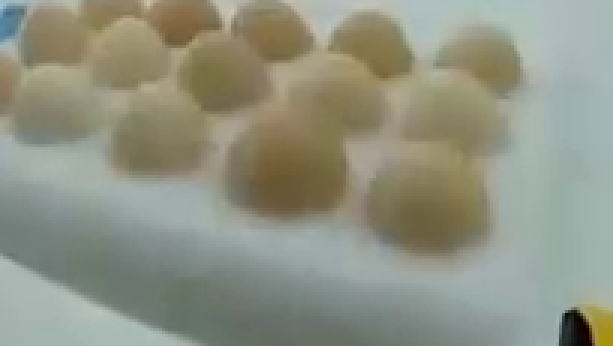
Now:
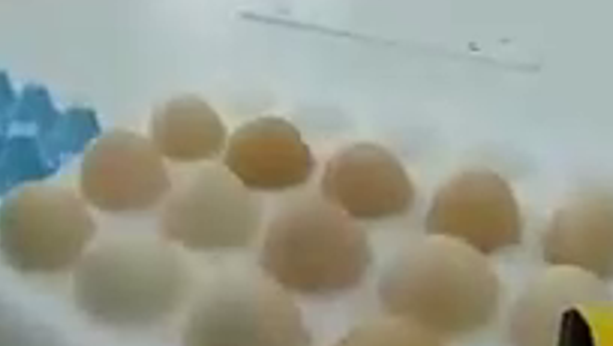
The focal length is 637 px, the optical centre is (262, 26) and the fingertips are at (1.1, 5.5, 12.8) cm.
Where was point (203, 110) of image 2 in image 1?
out of view
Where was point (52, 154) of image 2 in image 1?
out of view
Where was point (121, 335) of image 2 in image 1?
[51, 153]
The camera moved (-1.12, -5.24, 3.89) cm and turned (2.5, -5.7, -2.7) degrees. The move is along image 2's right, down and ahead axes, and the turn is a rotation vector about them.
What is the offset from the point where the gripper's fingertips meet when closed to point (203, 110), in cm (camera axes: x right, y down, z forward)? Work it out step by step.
In image 1: out of view, so can't triangulate
Estimated depth ≈ 33.1 cm
Right of the camera = (x − centre x) × depth ÷ focal length = (203 − 262) × 33.1 ÷ 637 = -3.1 cm
Down from the camera = (y − centre y) × depth ÷ focal length = (110 − 26) × 33.1 ÷ 637 = 4.4 cm
Offset = (right, down, depth) − fingertips = (-3.1, 4.4, 33.1) − (1.1, 5.5, 12.8) = (-4.2, -1.1, 20.3) cm
Is that point where the fingertips would close? no
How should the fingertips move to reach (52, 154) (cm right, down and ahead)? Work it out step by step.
In image 1: out of view, so can't triangulate
Estimated depth ≈ 34.0 cm
Right of the camera ≈ -11.9 cm
Down from the camera ≈ 7.3 cm
Offset = (right, down, depth) − fingertips = (-11.9, 7.3, 34.0) − (1.1, 5.5, 12.8) = (-13.0, 1.8, 21.2) cm
Is that point where the fingertips would close? no
